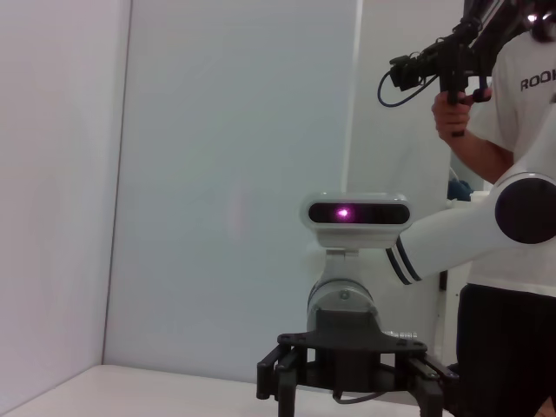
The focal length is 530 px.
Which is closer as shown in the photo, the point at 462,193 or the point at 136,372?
the point at 136,372

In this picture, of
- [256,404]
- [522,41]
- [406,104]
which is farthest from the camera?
[406,104]

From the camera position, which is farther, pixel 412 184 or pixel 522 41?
pixel 412 184

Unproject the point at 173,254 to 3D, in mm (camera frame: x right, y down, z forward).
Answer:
(-167, 76, 899)

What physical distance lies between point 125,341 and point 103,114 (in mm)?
387

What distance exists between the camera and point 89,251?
83.3 centimetres

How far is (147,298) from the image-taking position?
0.910 meters

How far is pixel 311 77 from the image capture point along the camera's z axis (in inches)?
33.54

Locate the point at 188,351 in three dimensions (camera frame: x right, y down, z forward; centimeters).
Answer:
(-14.3, 24.1, 90.7)

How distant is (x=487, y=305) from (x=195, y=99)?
25.80 inches

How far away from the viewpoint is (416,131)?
1.667 metres

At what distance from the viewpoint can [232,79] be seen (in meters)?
0.871

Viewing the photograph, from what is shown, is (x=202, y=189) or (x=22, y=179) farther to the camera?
(x=202, y=189)

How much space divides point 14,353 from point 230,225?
14.36 inches

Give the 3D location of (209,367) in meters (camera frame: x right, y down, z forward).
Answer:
(-0.105, 0.268, 0.902)

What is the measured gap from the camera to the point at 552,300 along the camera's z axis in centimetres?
92.0

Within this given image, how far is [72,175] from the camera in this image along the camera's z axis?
0.767 m

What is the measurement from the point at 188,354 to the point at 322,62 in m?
0.535

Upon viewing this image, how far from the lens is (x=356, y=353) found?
401 millimetres

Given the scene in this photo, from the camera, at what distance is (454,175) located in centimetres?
190.6

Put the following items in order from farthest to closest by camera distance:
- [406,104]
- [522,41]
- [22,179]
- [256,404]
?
[406,104]
[522,41]
[256,404]
[22,179]

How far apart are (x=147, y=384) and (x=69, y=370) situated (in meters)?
0.119

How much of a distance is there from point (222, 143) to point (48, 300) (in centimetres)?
35.5
